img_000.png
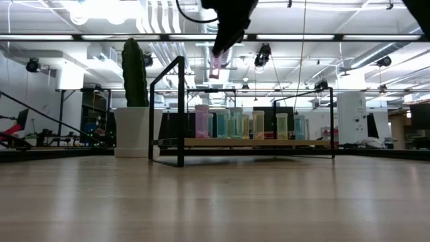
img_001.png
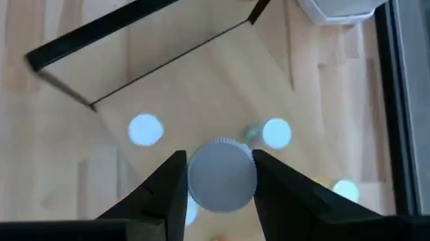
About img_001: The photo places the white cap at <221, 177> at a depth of 3.7 inches.
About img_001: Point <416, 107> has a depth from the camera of 15.0 inches.
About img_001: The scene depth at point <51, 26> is 12.0 inches.
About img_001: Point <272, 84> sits 11.9 inches from the camera.
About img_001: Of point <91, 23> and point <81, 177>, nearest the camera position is point <91, 23>.
